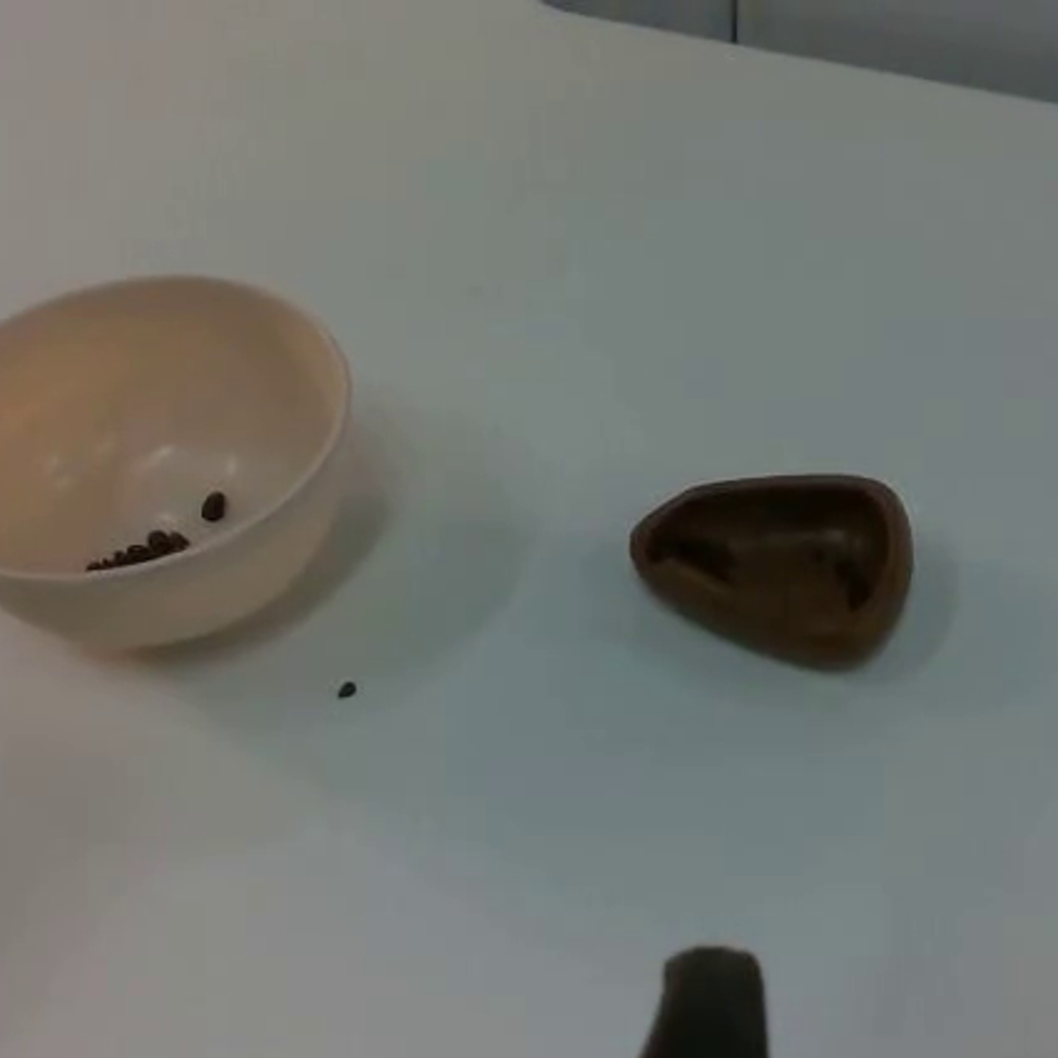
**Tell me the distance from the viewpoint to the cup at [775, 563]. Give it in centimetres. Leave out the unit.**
52.3

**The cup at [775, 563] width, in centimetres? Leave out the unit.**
9.1

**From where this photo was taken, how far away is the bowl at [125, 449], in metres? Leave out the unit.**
0.559

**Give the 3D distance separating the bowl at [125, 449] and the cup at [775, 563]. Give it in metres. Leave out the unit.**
0.242

